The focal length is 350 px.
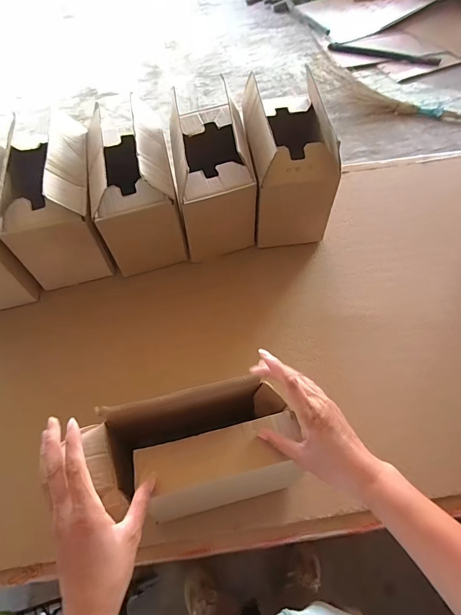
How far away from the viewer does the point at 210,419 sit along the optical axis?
456mm

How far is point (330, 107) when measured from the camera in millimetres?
2213

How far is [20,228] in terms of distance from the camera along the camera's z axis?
546mm

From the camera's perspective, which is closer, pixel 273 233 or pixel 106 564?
pixel 106 564

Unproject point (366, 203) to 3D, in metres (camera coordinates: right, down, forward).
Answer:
(0.284, -0.218, 0.731)

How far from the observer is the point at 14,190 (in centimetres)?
60.2

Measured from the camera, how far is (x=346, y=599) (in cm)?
109.3

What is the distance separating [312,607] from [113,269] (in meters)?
0.599

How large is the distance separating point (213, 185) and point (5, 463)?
1.940 feet

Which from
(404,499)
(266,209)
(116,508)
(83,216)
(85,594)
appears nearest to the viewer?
(85,594)

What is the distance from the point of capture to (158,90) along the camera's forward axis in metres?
2.459

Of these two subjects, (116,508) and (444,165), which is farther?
(444,165)

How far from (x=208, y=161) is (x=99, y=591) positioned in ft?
1.885

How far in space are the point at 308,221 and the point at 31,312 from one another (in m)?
0.543

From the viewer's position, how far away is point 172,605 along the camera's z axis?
1000 mm

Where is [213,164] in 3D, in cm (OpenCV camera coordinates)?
(-3.0, -24.3, 59.3)

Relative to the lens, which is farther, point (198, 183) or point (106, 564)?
point (198, 183)

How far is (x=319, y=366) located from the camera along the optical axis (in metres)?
0.570

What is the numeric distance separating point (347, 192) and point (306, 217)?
16.4 centimetres

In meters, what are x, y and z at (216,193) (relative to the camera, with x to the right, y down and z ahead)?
(-0.024, -0.186, 0.573)

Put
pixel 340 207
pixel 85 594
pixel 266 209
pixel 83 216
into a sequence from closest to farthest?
pixel 85 594, pixel 83 216, pixel 266 209, pixel 340 207

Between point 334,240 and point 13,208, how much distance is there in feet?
1.850

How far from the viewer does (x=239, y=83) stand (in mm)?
2452
